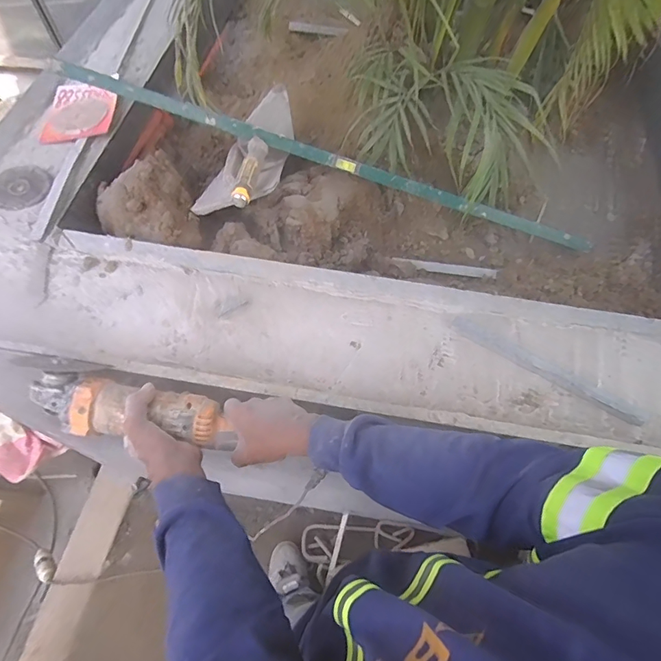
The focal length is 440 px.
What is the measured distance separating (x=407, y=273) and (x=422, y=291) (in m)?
0.126

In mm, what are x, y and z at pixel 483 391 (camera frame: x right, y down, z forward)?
(224, 90, 626)

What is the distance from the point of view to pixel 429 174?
889 millimetres

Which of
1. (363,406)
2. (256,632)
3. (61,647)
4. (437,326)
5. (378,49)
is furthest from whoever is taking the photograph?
(61,647)

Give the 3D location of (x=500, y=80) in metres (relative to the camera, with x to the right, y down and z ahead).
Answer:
(0.287, -0.420, 0.736)

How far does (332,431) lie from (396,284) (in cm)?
29.4

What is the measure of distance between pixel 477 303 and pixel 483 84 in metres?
0.373

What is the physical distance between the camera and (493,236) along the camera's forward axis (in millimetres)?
898

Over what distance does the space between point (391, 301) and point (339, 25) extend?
91.9 cm

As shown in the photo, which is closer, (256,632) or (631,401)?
(256,632)

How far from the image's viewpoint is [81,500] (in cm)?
164.3

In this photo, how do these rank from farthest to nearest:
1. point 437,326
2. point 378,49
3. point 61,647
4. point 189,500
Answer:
point 61,647 > point 378,49 > point 437,326 > point 189,500

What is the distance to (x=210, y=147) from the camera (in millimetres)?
1047

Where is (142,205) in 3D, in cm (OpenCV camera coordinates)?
(-31.0, -20.6, 74.4)

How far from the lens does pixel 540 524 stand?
1.183ft

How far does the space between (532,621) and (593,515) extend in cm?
13.5

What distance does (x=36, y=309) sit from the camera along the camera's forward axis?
2.270ft

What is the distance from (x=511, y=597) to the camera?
0.834 feet

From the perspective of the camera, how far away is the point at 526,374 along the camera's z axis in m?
0.636

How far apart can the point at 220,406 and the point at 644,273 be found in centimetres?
79.5

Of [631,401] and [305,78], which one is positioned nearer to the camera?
[631,401]

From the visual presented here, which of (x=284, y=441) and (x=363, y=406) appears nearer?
(x=284, y=441)

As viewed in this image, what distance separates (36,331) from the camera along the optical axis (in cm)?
67.2
